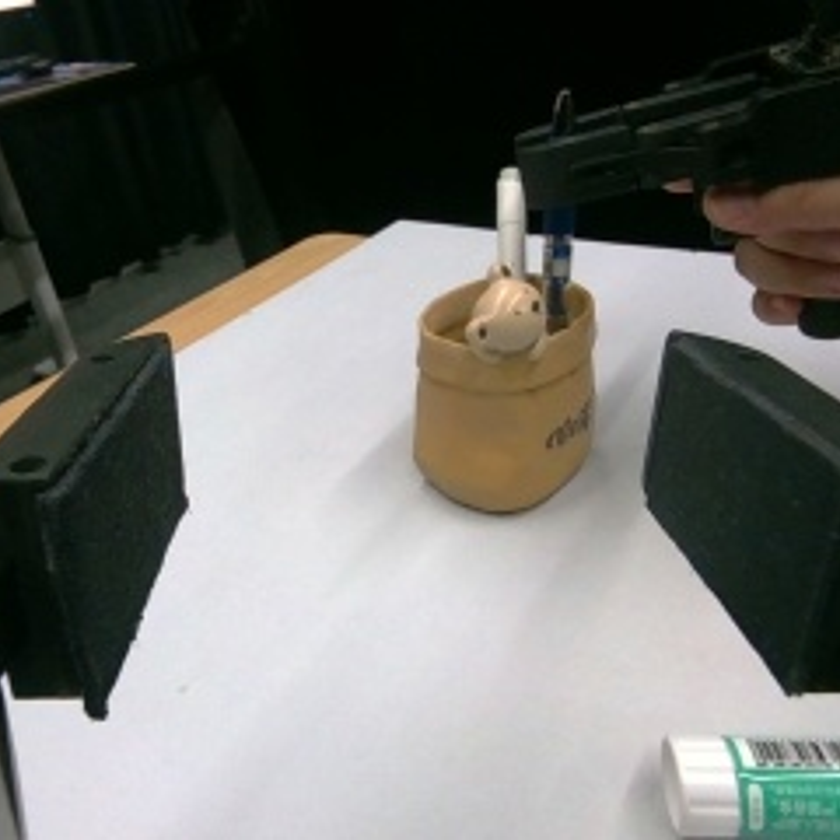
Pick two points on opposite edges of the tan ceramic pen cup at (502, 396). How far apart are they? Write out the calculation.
True size ~ 7.4 cm
Opposite edges: (419, 394), (594, 400)
Apparent size = sqrt((594 - 419)**2 + (400 - 394)**2) = 175 px
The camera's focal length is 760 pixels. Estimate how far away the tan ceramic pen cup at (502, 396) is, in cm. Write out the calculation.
Depth = focal length * true size / apparent size = 760 * 7.4 / 175 = 32.1 cm
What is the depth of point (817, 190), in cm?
25.3
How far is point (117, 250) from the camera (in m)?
2.54
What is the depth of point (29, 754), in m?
0.25
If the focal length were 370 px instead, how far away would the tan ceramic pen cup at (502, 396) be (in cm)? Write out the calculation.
Depth = focal length * true size / apparent size = 370 * 7.4 / 175 = 15.6 cm
